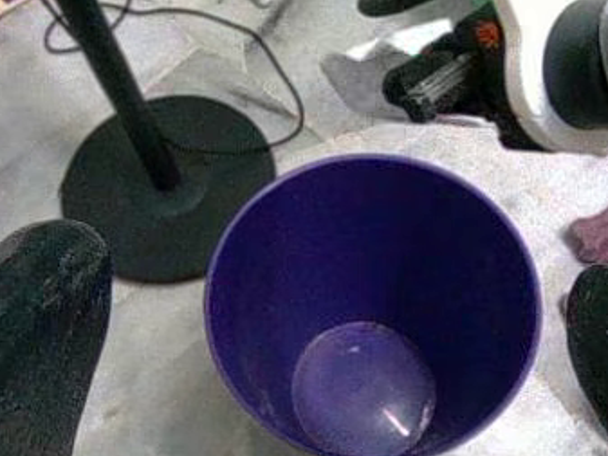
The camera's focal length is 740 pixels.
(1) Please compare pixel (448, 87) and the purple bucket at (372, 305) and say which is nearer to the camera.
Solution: pixel (448, 87)
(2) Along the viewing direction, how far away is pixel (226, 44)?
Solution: approx. 1.055 metres
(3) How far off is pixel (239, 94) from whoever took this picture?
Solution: approx. 1.012 metres
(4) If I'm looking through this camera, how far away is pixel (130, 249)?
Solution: approx. 0.897 metres
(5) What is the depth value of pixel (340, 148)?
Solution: approx. 0.967 metres
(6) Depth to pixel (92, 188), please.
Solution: approx. 0.937 metres
